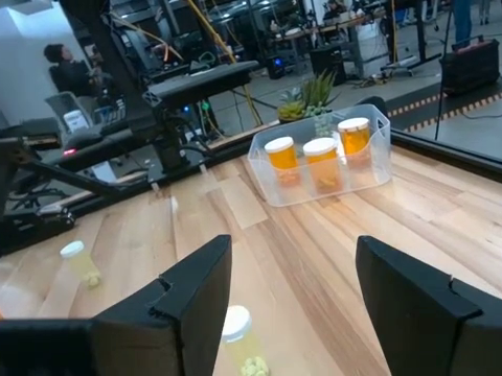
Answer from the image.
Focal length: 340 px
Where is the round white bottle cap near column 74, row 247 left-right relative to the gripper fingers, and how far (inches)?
Left: 10.0 inches
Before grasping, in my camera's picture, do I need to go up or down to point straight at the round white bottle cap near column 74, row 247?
Down
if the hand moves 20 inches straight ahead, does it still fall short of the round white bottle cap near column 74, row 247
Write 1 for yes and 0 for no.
0
